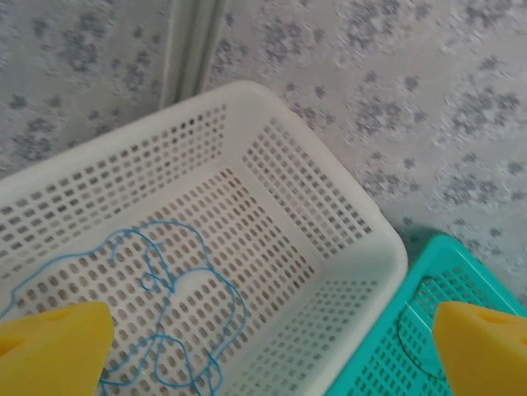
1. Which gripper-frame move puts the fingers right at the teal basket at pixel [396, 360]? In cm, please.
15.2 centimetres right, 27.1 centimetres down and 19.7 centimetres forward
2. Is the white basket at pixel [226, 162] left or right of the robot hand?
Left
3. how far forward must the claw go to be level with the white basket at pixel [226, 162]
In cm, please.
32.2 centimetres
